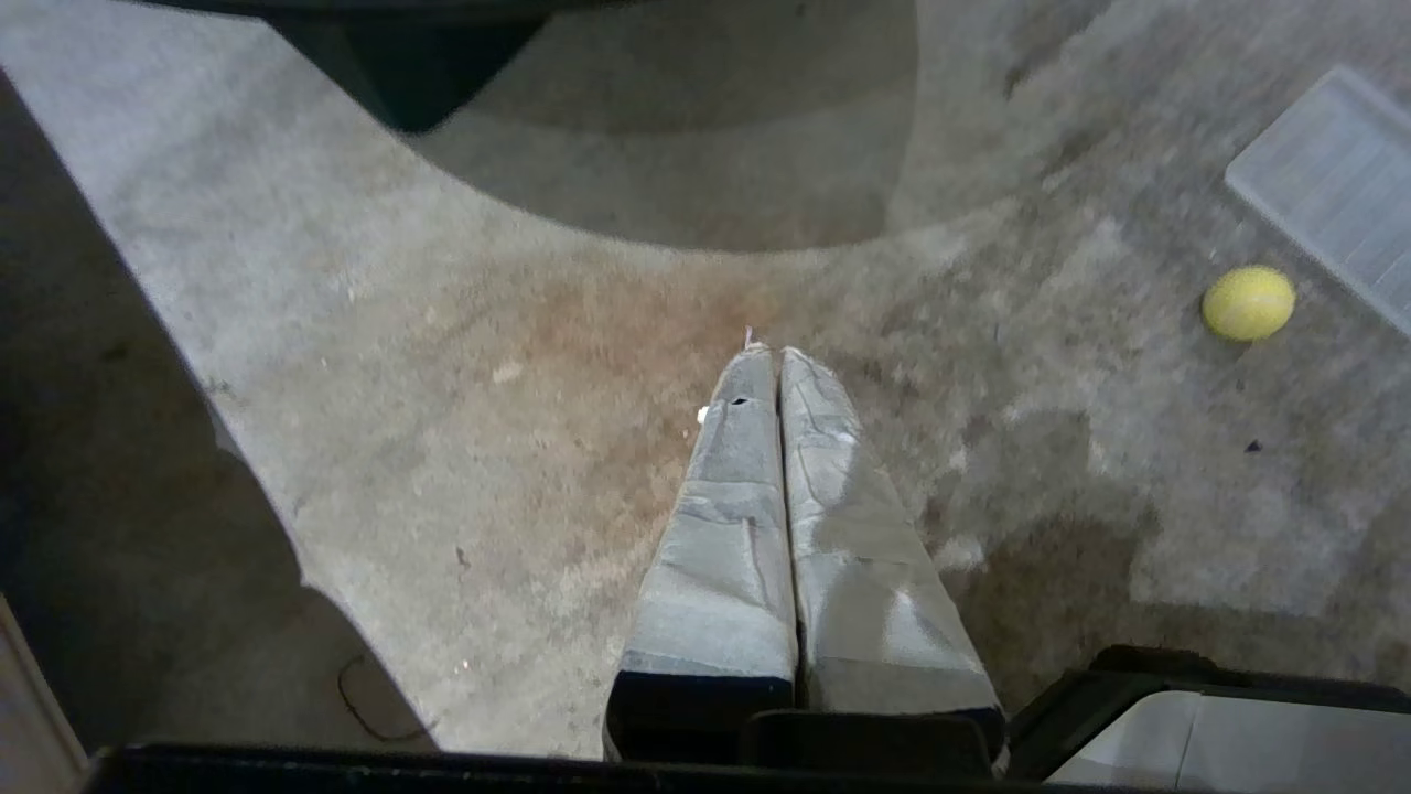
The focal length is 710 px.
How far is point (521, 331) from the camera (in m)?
0.667
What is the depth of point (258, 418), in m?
0.654
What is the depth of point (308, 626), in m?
0.616
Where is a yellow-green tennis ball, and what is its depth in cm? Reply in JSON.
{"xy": [1247, 307], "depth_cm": 60.9}
